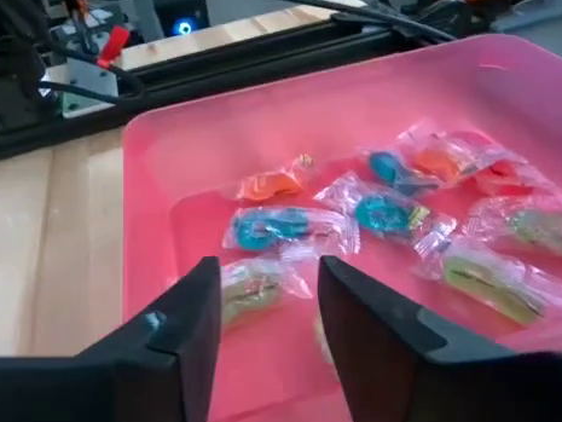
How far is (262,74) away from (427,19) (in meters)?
0.164

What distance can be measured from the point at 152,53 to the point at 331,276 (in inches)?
17.76

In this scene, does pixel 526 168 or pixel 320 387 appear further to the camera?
pixel 526 168

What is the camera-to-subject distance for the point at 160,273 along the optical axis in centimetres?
20.3

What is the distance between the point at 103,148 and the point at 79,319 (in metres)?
0.172

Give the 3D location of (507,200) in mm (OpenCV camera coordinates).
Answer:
(126, -6, 233)

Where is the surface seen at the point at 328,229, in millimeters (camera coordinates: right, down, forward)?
(27, 10, 233)

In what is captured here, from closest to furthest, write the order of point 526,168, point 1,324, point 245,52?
point 1,324, point 526,168, point 245,52

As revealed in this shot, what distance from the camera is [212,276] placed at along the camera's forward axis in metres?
0.090

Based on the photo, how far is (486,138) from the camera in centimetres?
29.5

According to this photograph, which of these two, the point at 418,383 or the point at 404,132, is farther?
the point at 404,132

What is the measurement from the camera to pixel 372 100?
28.1cm

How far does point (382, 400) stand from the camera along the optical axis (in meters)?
0.076

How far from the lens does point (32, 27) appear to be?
28.6cm

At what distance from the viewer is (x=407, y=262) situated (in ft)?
0.731

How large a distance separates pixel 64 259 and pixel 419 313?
0.775ft

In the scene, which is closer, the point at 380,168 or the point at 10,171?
the point at 380,168

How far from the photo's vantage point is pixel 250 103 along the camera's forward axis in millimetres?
254

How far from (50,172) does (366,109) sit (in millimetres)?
257

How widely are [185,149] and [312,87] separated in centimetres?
9.3

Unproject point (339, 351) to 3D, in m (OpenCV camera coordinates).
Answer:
(0.014, 0.033, 0.095)

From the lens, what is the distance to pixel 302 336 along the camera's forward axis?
0.651 feet

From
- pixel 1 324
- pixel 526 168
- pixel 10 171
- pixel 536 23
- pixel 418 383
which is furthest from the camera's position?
pixel 536 23
